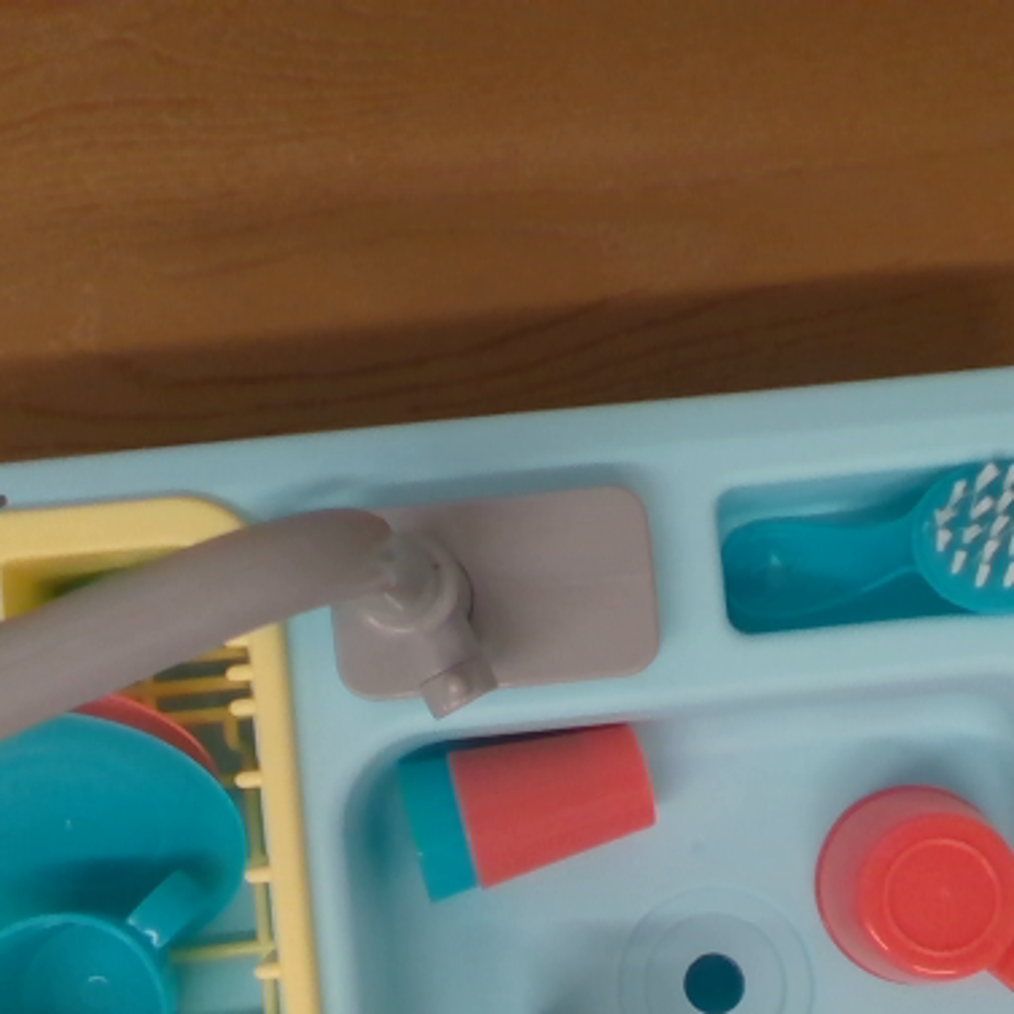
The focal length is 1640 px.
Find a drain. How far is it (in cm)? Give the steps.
Position in the image: (714, 966)
Opposite edges: (622, 985), (810, 985)
Apparent size = 810 - 622 = 188 px
Actual size ≈ 5.6 cm
Depth = focal length · actual size / apparent size = 1640 · 5.6 / 188 = 48.9 cm
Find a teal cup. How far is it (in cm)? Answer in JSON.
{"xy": [63, 1007], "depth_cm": 48.3}
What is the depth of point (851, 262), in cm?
54.5
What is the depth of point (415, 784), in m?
0.461
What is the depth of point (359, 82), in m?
0.551
